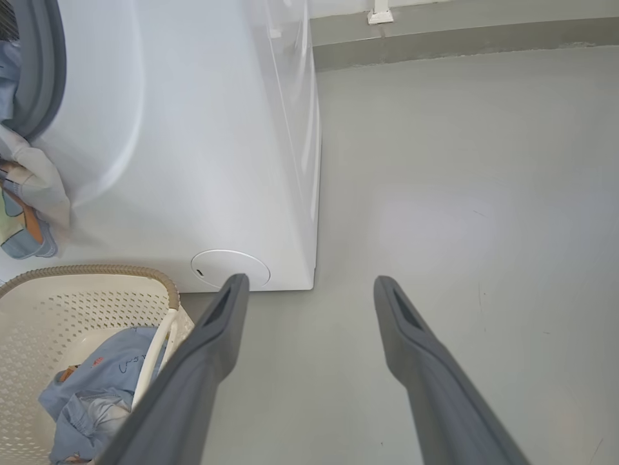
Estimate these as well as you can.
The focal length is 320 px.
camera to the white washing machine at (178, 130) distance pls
0.251 m

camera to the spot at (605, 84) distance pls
0.657 m

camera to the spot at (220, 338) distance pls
0.074 m

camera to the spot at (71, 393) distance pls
0.360 m

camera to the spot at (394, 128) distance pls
0.667 m

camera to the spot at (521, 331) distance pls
0.393 m

